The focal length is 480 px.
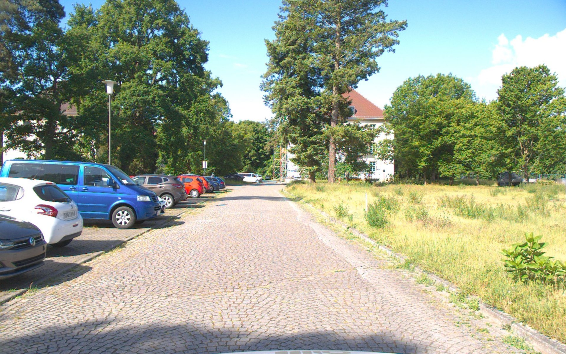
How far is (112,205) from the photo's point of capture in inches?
570

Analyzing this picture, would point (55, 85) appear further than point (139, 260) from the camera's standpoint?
Yes

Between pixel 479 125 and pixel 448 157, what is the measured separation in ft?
21.4

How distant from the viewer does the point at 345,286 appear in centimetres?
678

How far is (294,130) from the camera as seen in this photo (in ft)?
189

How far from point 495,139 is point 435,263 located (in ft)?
142

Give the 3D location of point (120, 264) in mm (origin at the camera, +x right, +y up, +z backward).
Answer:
(-2995, -1547, -8526)

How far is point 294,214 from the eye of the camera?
20.0 m

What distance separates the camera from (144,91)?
59.2m

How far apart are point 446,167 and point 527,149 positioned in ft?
45.6

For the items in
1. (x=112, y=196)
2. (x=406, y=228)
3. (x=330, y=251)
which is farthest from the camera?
(x=112, y=196)

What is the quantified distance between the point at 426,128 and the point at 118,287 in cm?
5612

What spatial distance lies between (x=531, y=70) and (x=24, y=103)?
4949cm

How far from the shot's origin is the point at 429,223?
12.5 m

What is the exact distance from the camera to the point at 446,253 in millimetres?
8398

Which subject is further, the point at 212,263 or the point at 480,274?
the point at 212,263

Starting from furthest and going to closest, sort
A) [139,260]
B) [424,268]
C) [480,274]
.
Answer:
[139,260], [424,268], [480,274]

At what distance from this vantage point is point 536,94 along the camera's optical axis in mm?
44279

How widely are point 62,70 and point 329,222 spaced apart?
4431 cm

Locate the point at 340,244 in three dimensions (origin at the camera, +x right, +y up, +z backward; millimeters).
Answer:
(1214, -1542, -10905)

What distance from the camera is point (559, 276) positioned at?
19.0ft

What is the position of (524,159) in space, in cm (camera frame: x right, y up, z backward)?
(2311, 137, -4645)

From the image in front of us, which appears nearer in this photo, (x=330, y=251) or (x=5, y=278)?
(x=5, y=278)
